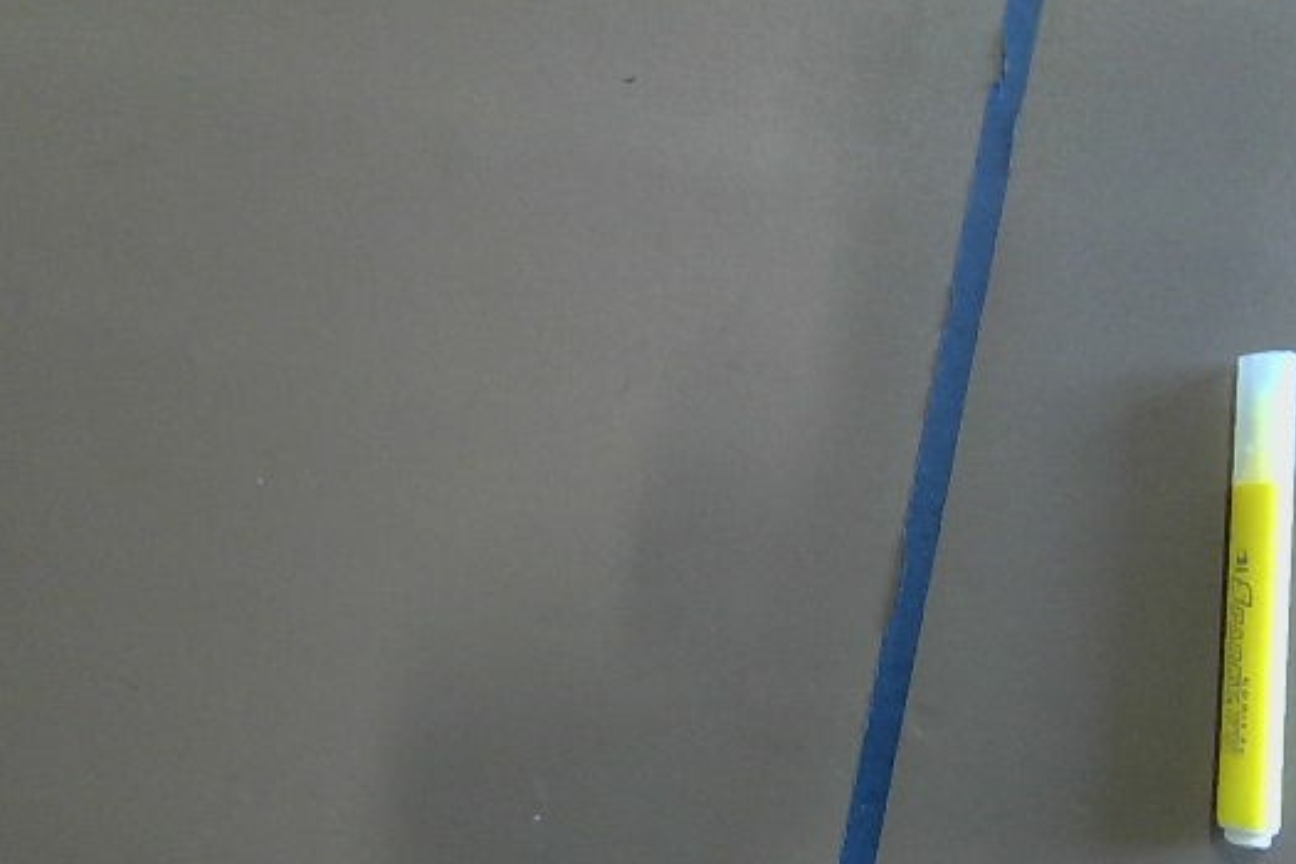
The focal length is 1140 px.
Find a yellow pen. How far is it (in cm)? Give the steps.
Location: (1255, 601)
Edges: (1246, 847), (1264, 354)
Size in the image = sqrt((1264 - 1246)^2 + (847 - 354)^2) = 493 px
True size: about 13.4 cm
Distance = focal length * true size / size in the image = 1140 * 13.4 / 493 = 31.0 cm
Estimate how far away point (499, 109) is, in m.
0.345
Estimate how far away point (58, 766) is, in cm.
35.1
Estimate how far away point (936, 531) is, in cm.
32.9
